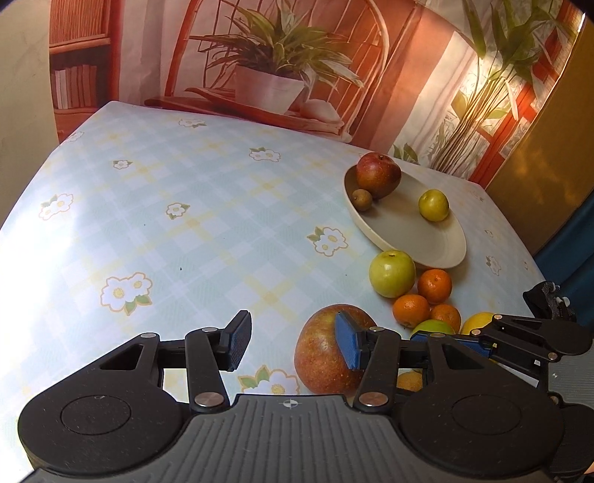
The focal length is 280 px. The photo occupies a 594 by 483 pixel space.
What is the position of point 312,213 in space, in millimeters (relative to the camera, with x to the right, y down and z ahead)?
(18, -32, 323)

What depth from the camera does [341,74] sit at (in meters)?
0.486

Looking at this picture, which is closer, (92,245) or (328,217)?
(92,245)

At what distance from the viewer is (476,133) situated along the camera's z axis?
0.594m

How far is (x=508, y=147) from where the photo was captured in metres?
0.620

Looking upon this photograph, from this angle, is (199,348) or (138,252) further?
(138,252)

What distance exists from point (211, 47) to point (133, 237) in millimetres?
418

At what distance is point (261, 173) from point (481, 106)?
61.0cm

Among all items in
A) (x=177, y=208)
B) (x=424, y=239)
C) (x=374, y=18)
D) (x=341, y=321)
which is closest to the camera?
(x=341, y=321)

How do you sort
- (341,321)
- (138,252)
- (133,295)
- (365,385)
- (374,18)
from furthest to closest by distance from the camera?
(374,18) → (138,252) → (133,295) → (341,321) → (365,385)

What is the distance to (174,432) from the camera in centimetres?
4.5

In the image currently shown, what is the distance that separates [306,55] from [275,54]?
5.9cm

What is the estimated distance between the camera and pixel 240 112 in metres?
0.540

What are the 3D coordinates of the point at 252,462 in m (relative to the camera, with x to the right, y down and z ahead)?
(-0.008, 0.042, 0.040)

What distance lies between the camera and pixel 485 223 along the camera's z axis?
474mm

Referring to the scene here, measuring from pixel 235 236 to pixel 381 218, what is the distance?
0.191m

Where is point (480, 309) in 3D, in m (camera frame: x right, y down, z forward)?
(0.248, 0.089, 0.307)

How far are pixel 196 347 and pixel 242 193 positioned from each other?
24.8 cm

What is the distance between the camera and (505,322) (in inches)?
6.16

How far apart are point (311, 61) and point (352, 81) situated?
96 millimetres

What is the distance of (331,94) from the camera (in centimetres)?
52.2

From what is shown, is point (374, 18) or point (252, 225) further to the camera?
point (374, 18)

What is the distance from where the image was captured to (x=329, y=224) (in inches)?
12.53
